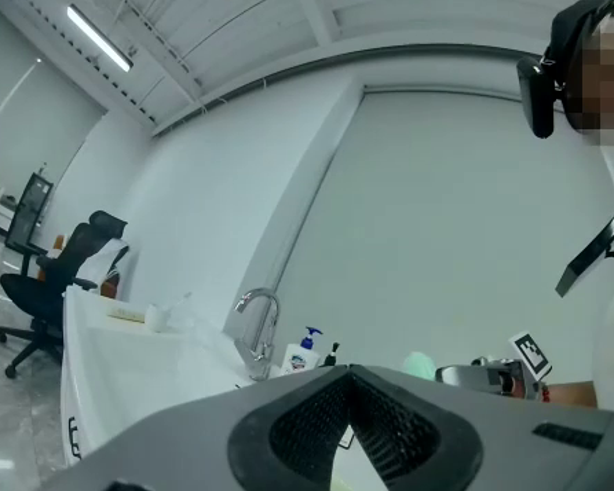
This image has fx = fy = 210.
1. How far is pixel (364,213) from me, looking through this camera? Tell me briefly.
Measured from the camera, pixel (364,213) is 87.6 centimeters away.
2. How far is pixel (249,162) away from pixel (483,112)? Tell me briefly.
The estimated distance from pixel (483,112) to pixel (249,162) is 136.1 centimeters.
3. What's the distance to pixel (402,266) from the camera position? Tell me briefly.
In camera coordinates, pixel (402,266) has a depth of 70.9 centimeters.
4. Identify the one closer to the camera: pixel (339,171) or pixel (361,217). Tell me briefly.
Out of pixel (339,171) and pixel (361,217), closest to the camera is pixel (361,217).
